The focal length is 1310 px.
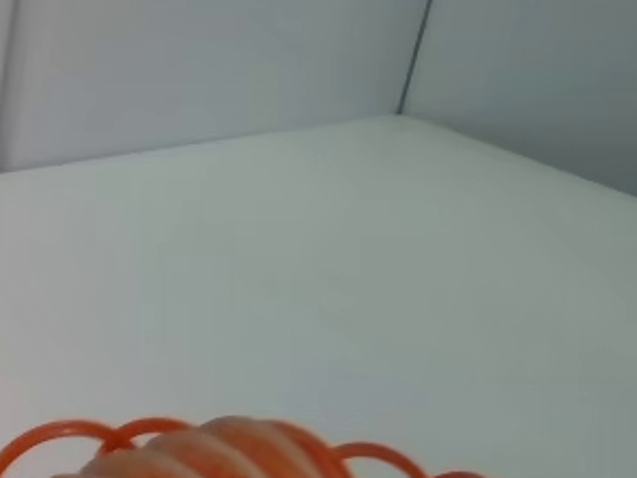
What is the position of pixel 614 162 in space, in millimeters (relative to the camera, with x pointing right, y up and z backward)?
(208, 54, -919)

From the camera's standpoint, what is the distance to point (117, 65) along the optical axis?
65.1cm

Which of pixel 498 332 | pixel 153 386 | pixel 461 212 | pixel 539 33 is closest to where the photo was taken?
pixel 153 386

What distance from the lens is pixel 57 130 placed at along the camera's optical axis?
2.070 ft

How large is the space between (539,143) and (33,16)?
440 millimetres

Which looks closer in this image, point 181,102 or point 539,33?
point 181,102

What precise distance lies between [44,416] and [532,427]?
0.569 feet

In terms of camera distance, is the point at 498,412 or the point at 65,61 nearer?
the point at 498,412

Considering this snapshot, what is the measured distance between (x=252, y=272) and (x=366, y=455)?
0.546 feet

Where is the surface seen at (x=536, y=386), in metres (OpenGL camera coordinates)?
(0.084, -0.057, -0.501)

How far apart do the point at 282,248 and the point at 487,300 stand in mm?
94

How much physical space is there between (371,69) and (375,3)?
4.9cm

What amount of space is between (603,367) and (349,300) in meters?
0.11

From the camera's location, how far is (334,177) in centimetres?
71.0

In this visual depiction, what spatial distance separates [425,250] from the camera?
2.050 feet

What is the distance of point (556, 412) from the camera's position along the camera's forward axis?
18.92 inches

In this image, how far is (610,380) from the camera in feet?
1.72

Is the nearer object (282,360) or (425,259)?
(282,360)

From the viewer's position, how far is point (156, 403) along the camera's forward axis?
41.5 centimetres

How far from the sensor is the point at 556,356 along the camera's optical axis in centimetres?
53.6

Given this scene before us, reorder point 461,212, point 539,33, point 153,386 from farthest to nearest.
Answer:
point 539,33 > point 461,212 > point 153,386

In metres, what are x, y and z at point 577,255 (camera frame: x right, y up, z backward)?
(0.135, -0.008, -0.681)

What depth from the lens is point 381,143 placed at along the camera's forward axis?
0.81 m
